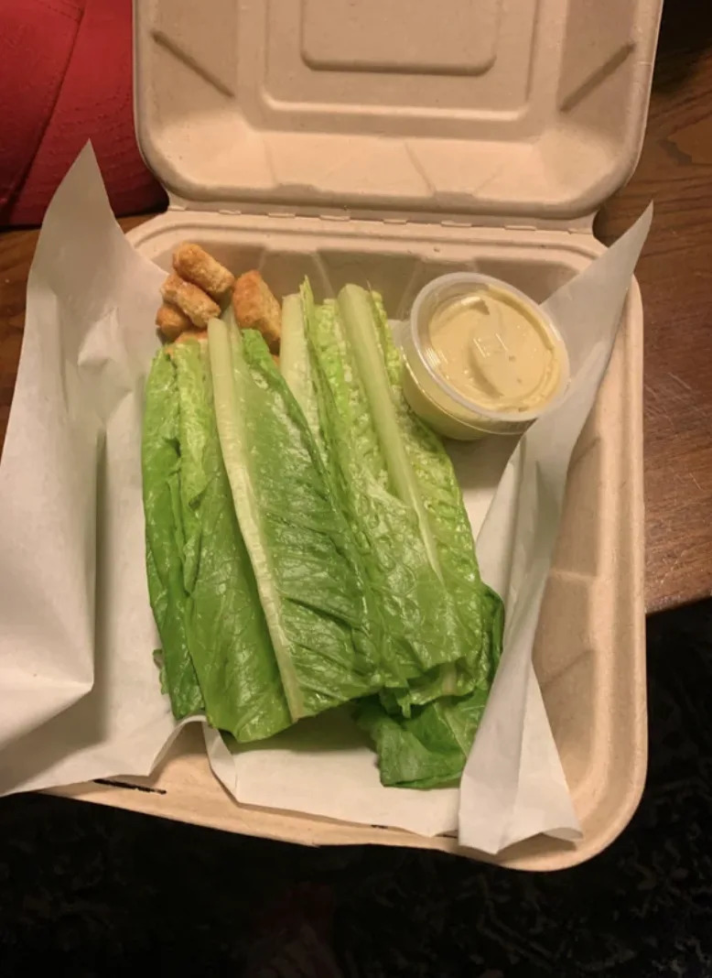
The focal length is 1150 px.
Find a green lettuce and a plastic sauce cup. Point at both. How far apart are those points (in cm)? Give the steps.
Green lettuce: pixel (381, 504), depth ≈ 45.4 cm
Plastic sauce cup: pixel (480, 358), depth ≈ 47.6 cm
Difference across the image ≈ 7.3 cm
Depth difference = 47.6 - 45.4 = 2.2 cm
Distance = √(difference across the image² + depth difference²) = √(7.3² + 2.2²) = 7.6 cm
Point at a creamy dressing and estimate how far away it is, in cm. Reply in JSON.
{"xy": [496, 351], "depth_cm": 47.5}
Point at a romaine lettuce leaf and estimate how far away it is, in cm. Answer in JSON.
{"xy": [441, 530], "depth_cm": 46.3}
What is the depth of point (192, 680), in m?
0.433
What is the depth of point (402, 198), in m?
0.480
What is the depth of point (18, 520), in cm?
41.2
